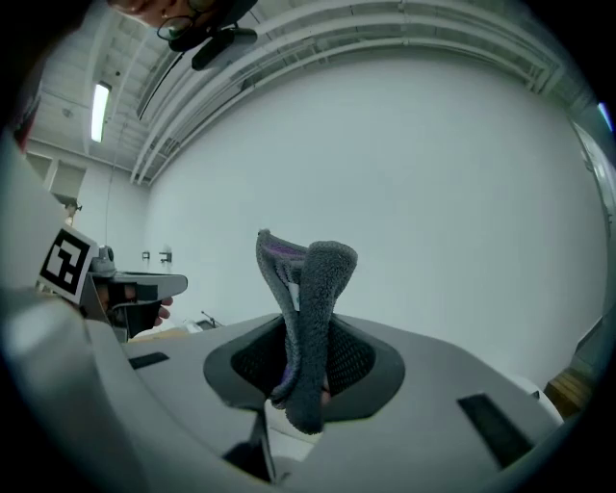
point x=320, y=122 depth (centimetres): 66.1
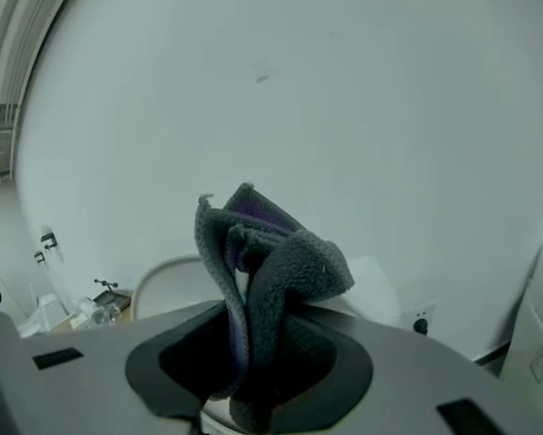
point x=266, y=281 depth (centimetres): 8.7
